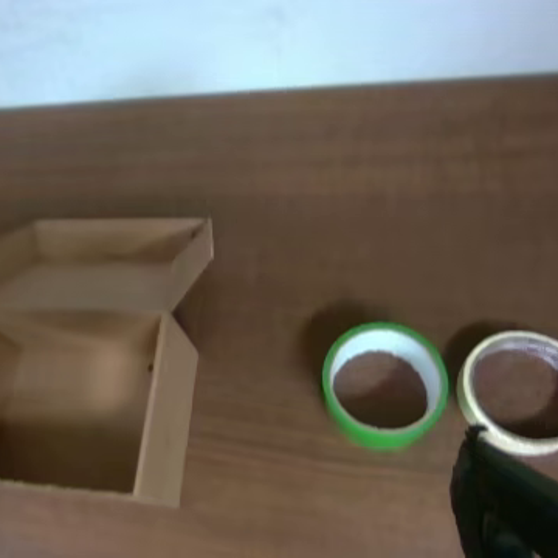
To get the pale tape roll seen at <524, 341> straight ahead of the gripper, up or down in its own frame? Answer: In the end effector's frame, pointing straight at the pale tape roll seen at <524, 341> requires the gripper to move down.
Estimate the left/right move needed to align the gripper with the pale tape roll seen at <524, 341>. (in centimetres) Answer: For the pale tape roll seen at <524, 341>: 24.9cm to the right.
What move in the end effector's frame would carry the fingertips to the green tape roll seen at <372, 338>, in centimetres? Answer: Measured from the fingertips in the end effector's frame, the green tape roll seen at <372, 338> lies 13.2cm to the right, 14.4cm down and 28.0cm forward.
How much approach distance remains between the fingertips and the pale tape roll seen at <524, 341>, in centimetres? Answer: Approximately 26.9cm.
